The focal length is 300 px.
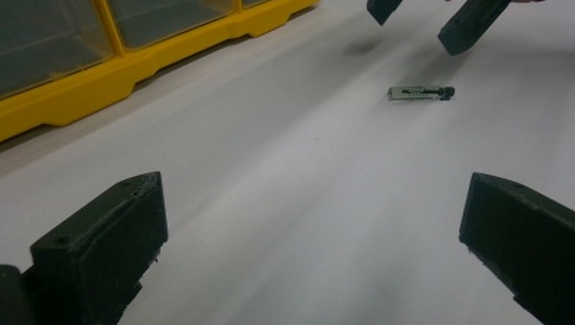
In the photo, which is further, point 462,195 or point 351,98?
point 351,98

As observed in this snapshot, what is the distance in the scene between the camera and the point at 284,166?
189mm

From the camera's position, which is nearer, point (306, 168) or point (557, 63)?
point (306, 168)

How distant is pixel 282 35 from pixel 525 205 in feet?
0.97

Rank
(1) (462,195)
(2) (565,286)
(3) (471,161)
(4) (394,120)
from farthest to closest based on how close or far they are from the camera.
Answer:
(4) (394,120) > (3) (471,161) > (1) (462,195) > (2) (565,286)

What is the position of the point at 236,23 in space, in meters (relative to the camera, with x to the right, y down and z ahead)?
(-0.048, -0.132, 0.285)

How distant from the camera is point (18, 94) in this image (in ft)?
0.61

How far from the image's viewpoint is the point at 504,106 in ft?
0.79

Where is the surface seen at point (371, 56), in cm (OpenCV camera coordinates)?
(8.2, -10.3, 29.3)

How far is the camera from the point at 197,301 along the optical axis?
13.2 centimetres

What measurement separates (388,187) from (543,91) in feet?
0.63

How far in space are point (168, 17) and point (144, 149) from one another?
0.378ft

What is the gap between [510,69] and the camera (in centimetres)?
28.3

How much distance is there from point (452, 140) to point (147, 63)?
232 mm

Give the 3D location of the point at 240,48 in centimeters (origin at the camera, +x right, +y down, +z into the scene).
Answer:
(-4.6, -11.2, 29.6)

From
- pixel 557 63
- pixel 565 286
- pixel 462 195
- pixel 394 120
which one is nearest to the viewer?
pixel 565 286

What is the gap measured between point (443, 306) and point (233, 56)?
0.25m

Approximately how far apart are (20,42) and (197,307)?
184mm

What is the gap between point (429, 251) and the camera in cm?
15.1

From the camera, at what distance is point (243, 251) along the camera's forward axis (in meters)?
0.15

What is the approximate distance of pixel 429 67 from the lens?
0.28 metres

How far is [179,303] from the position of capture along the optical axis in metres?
0.13

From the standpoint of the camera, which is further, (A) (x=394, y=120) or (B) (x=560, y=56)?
(B) (x=560, y=56)
